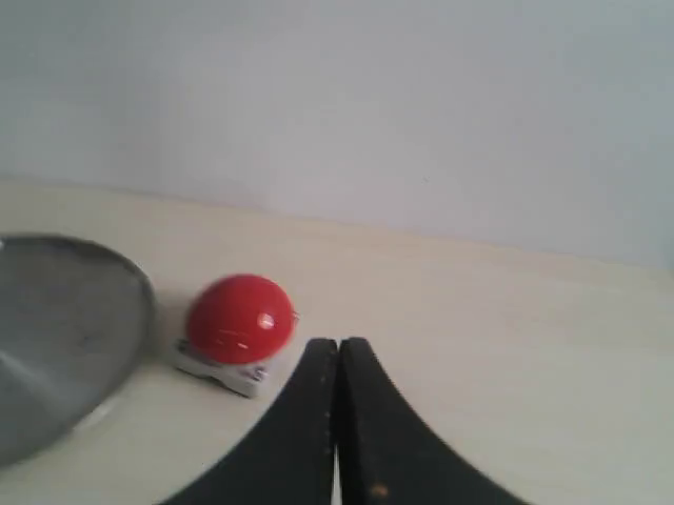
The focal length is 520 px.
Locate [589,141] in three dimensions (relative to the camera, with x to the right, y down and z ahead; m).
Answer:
(0.266, -0.095, 0.551)

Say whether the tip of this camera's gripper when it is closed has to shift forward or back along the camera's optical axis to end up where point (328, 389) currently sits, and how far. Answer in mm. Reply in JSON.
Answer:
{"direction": "back", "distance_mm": 28}

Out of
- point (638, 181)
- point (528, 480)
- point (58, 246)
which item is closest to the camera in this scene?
point (528, 480)

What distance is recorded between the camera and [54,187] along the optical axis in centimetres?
64.0

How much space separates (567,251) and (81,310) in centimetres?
55.2

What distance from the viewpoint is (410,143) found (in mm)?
567

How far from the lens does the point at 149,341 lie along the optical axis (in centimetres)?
44.8

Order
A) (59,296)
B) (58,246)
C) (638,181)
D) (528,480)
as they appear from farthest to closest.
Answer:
(638,181) → (58,246) → (59,296) → (528,480)

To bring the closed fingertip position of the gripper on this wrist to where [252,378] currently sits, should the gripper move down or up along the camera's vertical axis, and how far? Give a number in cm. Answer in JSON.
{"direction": "down", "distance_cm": 8.5}

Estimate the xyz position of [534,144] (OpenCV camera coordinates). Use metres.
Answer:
(0.212, -0.093, 0.557)

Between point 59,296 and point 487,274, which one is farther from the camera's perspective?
point 487,274

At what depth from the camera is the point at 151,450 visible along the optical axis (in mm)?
384

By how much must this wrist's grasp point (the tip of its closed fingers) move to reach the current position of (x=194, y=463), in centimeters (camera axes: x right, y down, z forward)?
(-10.3, 13.7, 26.1)

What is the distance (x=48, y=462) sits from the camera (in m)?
0.36

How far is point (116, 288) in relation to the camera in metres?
0.49

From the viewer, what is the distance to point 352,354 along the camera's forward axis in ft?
0.35

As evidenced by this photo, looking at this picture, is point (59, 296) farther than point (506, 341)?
No

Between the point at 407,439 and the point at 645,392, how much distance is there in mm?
529

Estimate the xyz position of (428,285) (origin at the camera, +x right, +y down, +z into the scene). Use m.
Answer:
(0.102, 0.060, 0.573)

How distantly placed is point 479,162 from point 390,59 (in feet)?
0.51

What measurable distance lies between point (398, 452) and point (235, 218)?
574 millimetres

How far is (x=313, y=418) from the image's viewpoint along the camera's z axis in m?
0.08

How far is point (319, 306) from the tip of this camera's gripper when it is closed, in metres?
0.41

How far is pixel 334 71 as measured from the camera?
0.52m

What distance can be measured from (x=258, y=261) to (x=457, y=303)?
0.22m

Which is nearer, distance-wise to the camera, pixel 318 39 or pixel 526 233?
pixel 318 39

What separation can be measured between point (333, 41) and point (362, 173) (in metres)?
0.15
